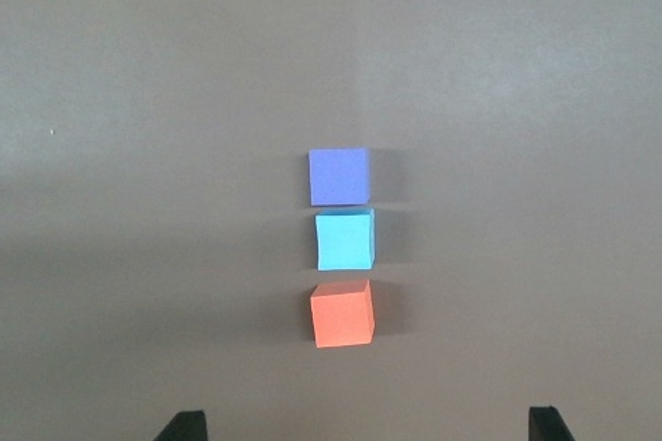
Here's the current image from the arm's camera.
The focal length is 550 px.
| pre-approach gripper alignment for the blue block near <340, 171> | Left 5 cm; up 6 cm. |
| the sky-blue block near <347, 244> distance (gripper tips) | 44 cm. |
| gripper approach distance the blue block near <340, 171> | 43 cm. |
